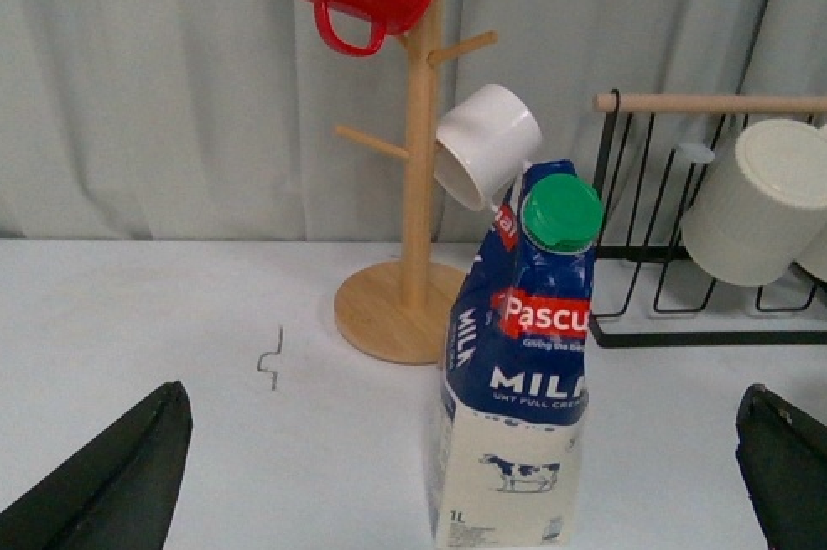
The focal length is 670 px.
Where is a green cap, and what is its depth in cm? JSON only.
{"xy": [564, 212], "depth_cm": 26.4}
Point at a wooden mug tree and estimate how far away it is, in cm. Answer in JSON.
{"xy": [393, 306], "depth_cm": 52.6}
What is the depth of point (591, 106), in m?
0.549
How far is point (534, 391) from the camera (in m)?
0.288
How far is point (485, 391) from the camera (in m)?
0.294
